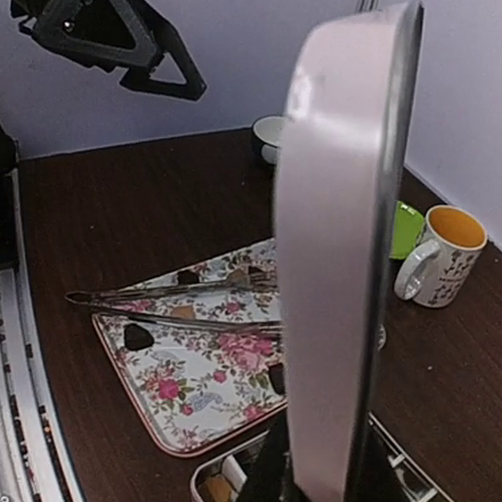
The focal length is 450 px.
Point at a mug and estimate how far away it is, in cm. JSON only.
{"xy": [449, 251], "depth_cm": 53.6}
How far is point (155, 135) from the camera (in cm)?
83.6
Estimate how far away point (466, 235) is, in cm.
59.3
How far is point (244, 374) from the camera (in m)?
0.454
